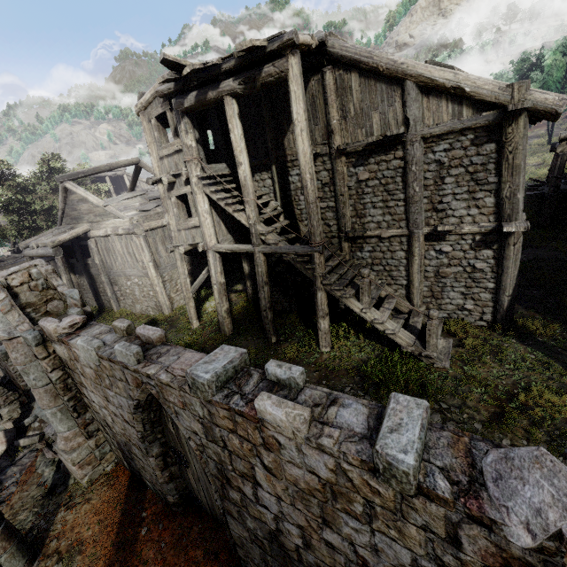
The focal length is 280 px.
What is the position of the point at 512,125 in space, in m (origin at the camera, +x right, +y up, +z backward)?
(5.80, 4.01, -7.18)

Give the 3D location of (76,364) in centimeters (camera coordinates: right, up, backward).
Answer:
(-450, -176, -617)

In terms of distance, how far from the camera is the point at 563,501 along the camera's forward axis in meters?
1.89

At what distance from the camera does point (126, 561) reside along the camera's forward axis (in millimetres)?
5785

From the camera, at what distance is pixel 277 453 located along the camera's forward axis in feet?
11.0

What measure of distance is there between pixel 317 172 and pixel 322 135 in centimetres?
118

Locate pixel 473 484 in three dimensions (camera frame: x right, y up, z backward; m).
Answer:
(1.54, -1.63, -2.30)

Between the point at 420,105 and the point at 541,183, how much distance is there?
575 inches

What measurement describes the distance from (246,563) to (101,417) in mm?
4551

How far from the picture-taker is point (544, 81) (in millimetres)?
29031

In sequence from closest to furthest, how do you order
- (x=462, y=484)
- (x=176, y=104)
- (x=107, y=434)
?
1. (x=462, y=484)
2. (x=107, y=434)
3. (x=176, y=104)

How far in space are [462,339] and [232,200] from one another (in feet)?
29.3

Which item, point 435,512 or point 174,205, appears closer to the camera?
point 435,512

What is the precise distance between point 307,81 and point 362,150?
2922 mm

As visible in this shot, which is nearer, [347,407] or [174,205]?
[347,407]

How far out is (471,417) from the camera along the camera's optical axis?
675cm

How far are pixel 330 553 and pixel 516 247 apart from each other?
8744mm

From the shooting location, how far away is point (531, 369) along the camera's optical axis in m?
7.45

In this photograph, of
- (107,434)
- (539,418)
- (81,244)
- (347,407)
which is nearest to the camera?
(347,407)

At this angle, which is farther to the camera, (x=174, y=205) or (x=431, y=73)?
(x=174, y=205)

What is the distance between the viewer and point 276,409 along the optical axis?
3.12 m

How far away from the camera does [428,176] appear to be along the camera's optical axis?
8.63 m

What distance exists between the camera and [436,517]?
2.39m
